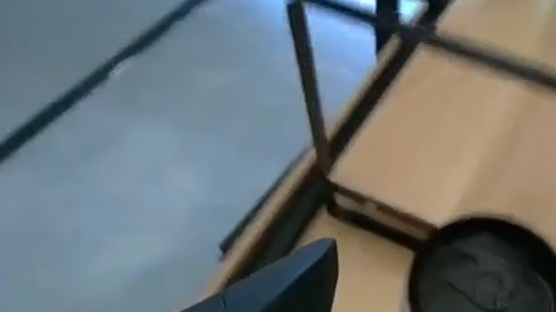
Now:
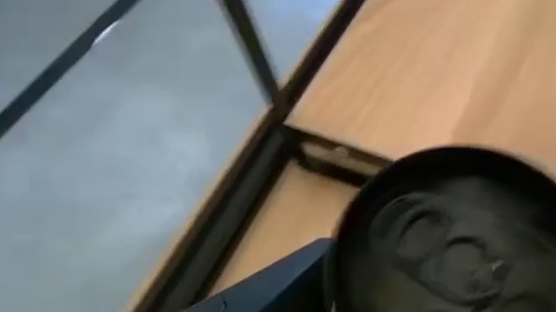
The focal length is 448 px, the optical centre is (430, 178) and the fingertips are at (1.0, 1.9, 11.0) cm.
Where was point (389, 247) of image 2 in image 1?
[445, 273]
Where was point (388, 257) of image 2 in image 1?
[444, 279]
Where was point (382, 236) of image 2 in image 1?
[441, 267]
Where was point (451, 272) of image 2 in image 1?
[482, 291]
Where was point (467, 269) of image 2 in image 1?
[491, 291]
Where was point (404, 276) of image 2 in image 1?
[455, 291]
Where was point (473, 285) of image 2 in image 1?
[494, 300]
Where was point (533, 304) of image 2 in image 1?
out of view
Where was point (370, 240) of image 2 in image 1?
[433, 268]
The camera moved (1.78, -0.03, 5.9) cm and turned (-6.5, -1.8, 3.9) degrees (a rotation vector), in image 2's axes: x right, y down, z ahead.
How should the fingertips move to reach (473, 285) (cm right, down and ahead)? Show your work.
In image 1: (494, 300)
Lens distortion: small
Corrected for the turn = (494, 300) rotated by (6.5, 1.8, -3.9) degrees = (513, 242)
Disparity in y = 242 - 285 = -43 px
Pixels from centre = 242 - 178 = 64 px
Depth = (focal length * move down - pixels from centre * move ahead) / disparity = (448 * (-0.03) - 64 * 5.9) / (-43) = (-13.44 - 377.6) / (-43) = -391.04 / (-43) = 9.1 cm
Right of the camera = (x - centre x) * depth / focal length = (473 - 430) * 9.1 / 448 = 0.9 cm
Down from the camera = (y - centre y) * depth / focal length = (285 - 178) * 9.1 / 448 = 2.2 cm
From the fingertips = (right, down, depth) - fingertips = (0.9, 2.2, 9.1) - (1.0, 1.9, 11.0) = (-0.1, 0.3, -1.9) cm
Would closing now pinch that exact spot? yes
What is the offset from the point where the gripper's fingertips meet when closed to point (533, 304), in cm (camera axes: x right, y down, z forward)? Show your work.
In image 1: out of view, so can't triangulate
Depth: about 9.6 cm
Right of the camera = (x - centre x) * depth / focal length = (533 - 430) * 9.6 / 448 = 2.2 cm
Down from the camera = (y - centre y) * depth / focal length = (304 - 178) * 9.6 / 448 = 2.7 cm
From the fingertips = (right, down, depth) - fingertips = (2.2, 2.7, 9.6) - (1.0, 1.9, 11.0) = (1.2, 0.8, -1.4) cm
Would closing now pinch that exact spot? yes
